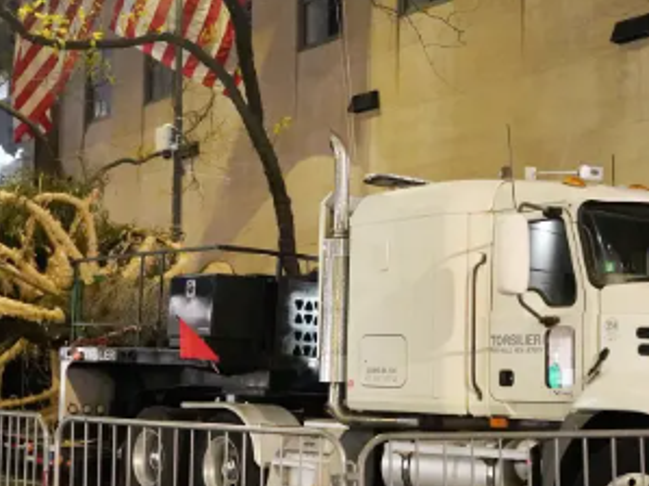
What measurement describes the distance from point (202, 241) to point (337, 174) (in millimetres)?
13859

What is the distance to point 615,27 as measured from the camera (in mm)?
15967

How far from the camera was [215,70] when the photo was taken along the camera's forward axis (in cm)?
1681

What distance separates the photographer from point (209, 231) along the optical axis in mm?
23089

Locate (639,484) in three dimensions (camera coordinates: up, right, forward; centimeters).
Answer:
(-157, 204, 794)

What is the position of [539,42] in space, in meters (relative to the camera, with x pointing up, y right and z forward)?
(2.86, 3.06, 17.09)

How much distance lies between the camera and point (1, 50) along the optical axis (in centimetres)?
3056

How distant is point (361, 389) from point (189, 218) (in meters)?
14.1

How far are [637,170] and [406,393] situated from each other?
7.12 metres

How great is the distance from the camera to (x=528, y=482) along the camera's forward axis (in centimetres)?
797

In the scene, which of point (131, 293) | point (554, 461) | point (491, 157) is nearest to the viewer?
point (554, 461)

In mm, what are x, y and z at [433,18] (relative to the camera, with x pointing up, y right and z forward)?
(3523, 1700, 18759)

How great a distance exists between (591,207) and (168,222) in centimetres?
1594

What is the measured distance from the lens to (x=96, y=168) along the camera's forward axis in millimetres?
26722

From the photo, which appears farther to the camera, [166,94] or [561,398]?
[166,94]

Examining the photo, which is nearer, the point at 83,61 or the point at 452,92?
the point at 452,92

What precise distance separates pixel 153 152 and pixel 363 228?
48.2ft

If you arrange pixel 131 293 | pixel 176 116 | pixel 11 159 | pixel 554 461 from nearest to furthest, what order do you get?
1. pixel 554 461
2. pixel 131 293
3. pixel 176 116
4. pixel 11 159

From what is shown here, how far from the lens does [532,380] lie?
29.5ft

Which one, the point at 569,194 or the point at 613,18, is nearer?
the point at 569,194

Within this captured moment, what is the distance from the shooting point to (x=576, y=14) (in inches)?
655

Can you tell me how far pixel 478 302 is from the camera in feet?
30.6

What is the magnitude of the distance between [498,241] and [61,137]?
852 inches
